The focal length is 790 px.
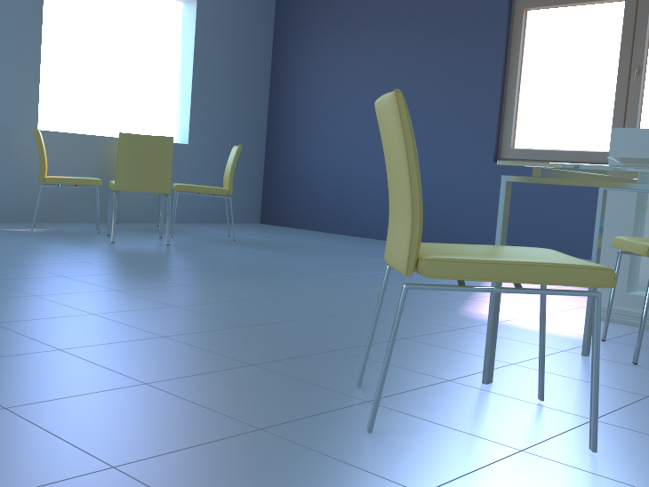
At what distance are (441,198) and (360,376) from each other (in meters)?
4.61

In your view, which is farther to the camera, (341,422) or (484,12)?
(484,12)

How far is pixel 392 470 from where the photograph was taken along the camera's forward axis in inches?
56.4

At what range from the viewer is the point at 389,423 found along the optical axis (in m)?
1.71

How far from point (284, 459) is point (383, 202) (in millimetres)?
5463

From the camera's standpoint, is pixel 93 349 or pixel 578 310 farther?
pixel 578 310

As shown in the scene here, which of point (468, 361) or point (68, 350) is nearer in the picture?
point (68, 350)

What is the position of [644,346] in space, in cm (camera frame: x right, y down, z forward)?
(113, 36, 287)

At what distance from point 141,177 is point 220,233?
141 cm

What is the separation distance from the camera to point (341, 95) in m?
7.10

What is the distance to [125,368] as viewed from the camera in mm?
1966

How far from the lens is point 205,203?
7236 mm

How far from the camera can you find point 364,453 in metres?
1.51

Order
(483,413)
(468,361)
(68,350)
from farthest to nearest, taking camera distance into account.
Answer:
(468,361)
(68,350)
(483,413)

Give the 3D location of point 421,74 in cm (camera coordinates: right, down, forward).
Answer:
(80, -139, 654)

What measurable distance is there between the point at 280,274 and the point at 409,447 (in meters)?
2.52

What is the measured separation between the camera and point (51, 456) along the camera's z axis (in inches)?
53.0

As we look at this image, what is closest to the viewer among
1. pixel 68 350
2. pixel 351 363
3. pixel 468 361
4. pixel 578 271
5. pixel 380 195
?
pixel 578 271

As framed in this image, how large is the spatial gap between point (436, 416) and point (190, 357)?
2.32 feet

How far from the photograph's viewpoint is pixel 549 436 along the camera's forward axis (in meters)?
1.72

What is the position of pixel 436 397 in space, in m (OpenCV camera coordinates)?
(0.27, 0.38, 1.95)

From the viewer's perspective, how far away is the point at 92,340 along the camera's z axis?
2.23m

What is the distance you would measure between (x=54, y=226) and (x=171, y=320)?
11.5ft
